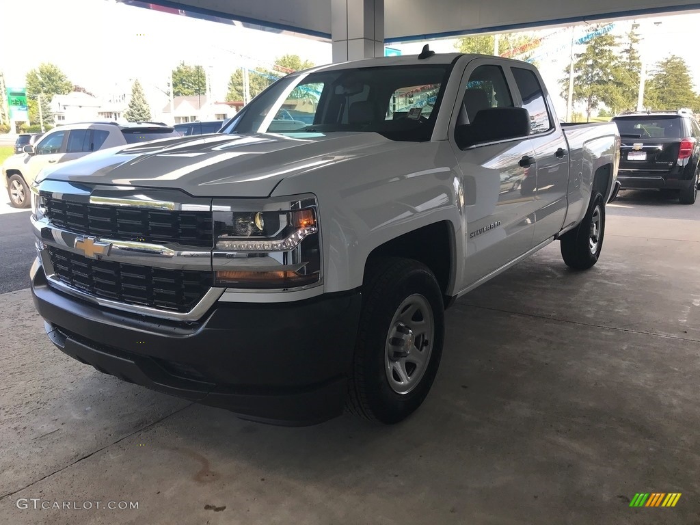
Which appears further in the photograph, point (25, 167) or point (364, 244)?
point (25, 167)

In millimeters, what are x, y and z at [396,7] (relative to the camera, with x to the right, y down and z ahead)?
(1324, -7217, 15641)

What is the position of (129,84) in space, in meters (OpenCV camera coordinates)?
(-28.41, -22.95, 71.31)

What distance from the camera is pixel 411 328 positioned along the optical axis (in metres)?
2.84

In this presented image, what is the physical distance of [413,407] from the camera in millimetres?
2900

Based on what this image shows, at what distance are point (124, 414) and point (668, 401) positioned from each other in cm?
301

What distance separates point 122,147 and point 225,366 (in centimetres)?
159

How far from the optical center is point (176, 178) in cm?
221

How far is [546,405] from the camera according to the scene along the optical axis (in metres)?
3.06

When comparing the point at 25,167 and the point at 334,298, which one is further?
the point at 25,167

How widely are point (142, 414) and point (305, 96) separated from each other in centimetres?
241

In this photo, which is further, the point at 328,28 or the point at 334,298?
the point at 328,28

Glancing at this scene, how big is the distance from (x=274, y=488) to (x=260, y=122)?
2457mm

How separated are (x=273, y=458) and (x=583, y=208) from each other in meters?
3.92

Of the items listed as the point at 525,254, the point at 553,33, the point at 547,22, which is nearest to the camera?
the point at 525,254

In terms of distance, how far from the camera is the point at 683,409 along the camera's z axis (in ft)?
9.84

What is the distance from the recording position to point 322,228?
214 centimetres

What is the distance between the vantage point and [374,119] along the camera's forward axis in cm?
348

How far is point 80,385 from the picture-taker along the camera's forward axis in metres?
3.36

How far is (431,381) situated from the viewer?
3.03 meters

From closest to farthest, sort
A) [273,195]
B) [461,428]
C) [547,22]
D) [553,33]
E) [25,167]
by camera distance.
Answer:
[273,195] → [461,428] → [25,167] → [547,22] → [553,33]

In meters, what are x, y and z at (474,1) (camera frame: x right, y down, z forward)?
(3.28, -6.87, 14.55)

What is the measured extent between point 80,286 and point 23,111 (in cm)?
4475
